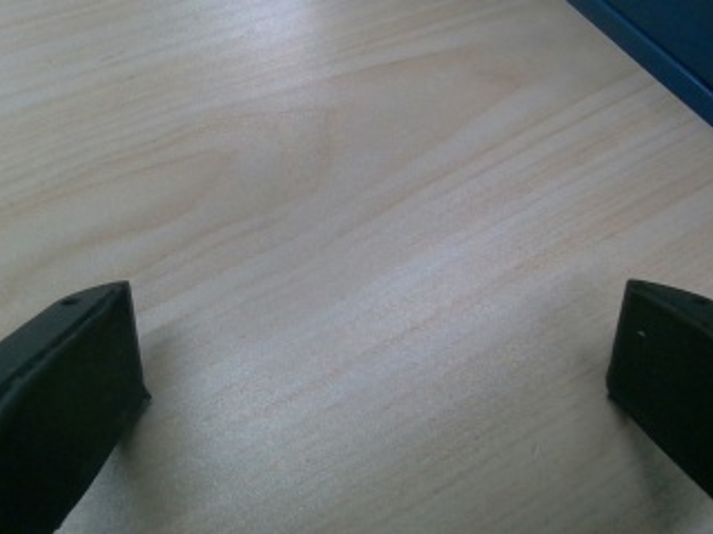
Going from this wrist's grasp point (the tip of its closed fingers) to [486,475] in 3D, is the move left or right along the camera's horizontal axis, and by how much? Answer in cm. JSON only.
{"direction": "right", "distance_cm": 2.1}

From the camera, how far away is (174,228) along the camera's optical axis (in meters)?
0.109

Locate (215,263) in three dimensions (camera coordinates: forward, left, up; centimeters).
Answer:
(10.6, 3.2, 0.1)

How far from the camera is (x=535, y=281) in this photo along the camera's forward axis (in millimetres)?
108

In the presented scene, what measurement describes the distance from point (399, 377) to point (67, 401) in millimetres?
59

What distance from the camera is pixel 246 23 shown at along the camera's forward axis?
0.143 meters

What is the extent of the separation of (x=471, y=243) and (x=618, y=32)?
0.086 metres

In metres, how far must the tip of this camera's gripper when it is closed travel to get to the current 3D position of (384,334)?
0.015

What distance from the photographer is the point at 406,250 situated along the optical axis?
11.0 centimetres

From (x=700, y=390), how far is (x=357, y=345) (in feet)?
0.183

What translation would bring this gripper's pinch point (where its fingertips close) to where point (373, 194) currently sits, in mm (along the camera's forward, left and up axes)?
(4, -1, 24)

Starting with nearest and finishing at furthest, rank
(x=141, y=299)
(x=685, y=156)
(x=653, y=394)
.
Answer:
(x=653, y=394)
(x=141, y=299)
(x=685, y=156)

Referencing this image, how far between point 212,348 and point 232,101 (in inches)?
2.73

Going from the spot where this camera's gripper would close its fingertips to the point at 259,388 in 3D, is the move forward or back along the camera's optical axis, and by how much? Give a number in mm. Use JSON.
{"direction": "back", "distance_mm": 19}

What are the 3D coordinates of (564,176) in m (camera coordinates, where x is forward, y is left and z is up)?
(0.122, -0.051, 0.022)

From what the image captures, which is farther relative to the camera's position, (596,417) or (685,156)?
(685,156)

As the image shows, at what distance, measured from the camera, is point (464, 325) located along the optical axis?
10.3cm

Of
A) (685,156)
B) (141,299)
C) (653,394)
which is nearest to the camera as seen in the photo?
(653,394)

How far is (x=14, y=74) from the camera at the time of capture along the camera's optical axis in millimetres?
129

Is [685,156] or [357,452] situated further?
[685,156]

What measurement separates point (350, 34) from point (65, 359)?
121mm

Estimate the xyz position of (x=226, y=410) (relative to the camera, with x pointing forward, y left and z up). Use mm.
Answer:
(91, 25, -28)

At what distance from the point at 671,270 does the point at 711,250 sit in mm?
12

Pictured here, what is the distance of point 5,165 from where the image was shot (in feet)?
0.376

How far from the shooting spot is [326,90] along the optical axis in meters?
0.132

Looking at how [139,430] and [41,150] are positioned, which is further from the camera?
[41,150]

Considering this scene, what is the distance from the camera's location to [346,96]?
131 millimetres
